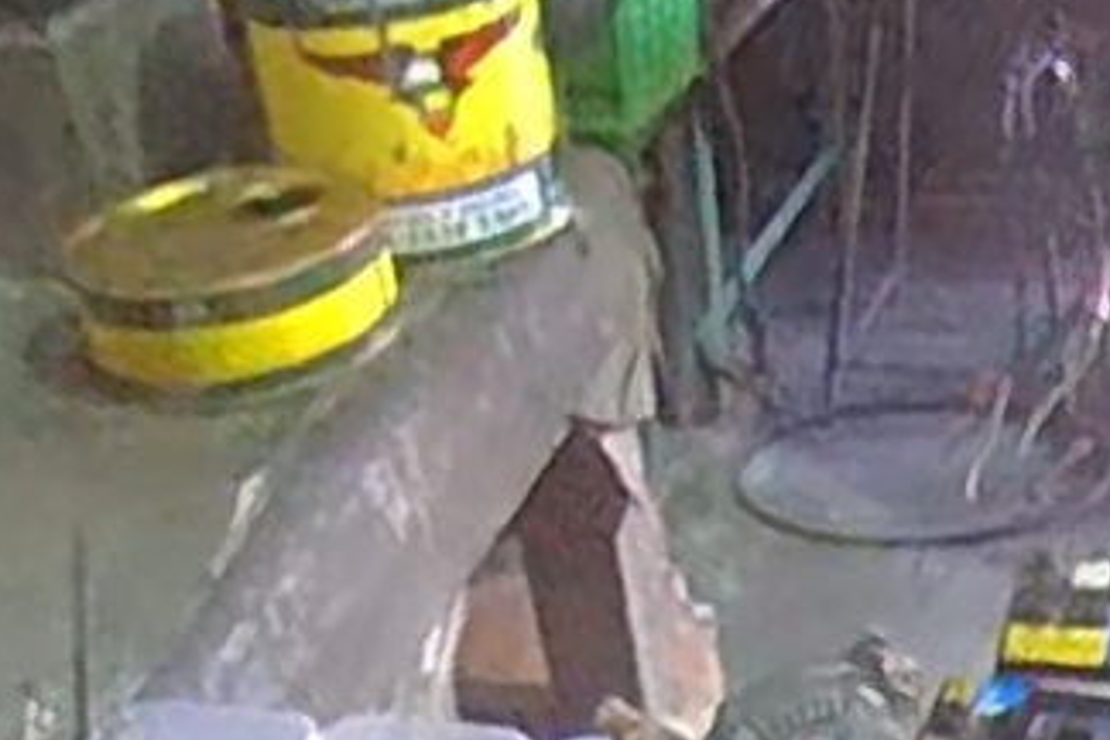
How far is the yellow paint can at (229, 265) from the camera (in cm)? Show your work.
Endpoints: (74, 318), (387, 238)
Real size ≈ 17.0 cm
Apparent size = √((387 - 74)² + (318 - 238)²) = 323 px
Focal length ≈ 2170 px
Distance = focal length · real size / apparent size = 2170 · 17.0 / 323 = 114.2 cm
